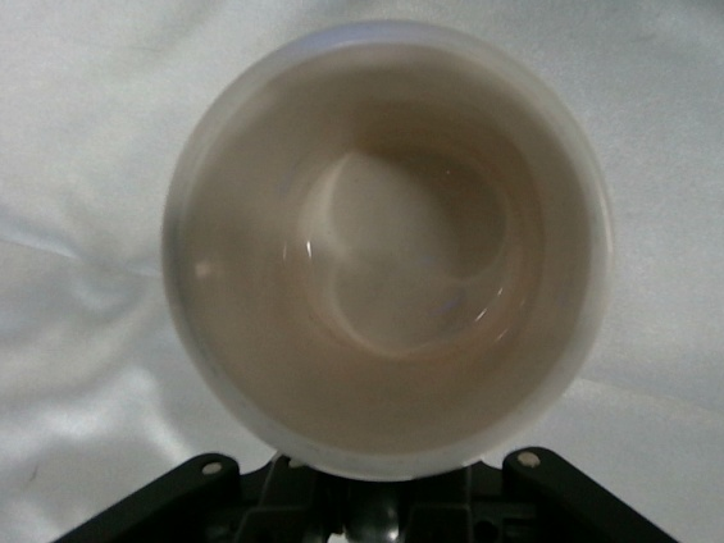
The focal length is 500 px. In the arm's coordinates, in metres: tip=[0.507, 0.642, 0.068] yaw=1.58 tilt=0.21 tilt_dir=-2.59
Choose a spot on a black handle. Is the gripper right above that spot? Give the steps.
Black handle: at (382, 515)
Going straight down, the gripper lands at: (380, 418)
Offset right in the picture ≈ 0.010 m
Offset up in the picture ≈ -0.003 m
Picture right, in the arm's axes = (cos(yaw), sin(yaw)) = (cos(1.58), sin(1.58)) = (-0.009, 1.000)
Picture up, in the arm's axes = (-sin(yaw), cos(yaw)) = (-1.000, -0.009)
Move = offset right × picture right + offset up × picture up = 0.010 × (-0.009, 1.000) + (-0.003) × (-1.000, -0.009) = (0.003, 0.010) m
Target = tip + move = (0.507, 0.642) + (0.003, 0.010) = (0.510, 0.652) m
Distance to move = √(0.003² + 0.010²) = 0.010 m
Lined up (within 0.02 m)? 0.010 < 0.02, so yes
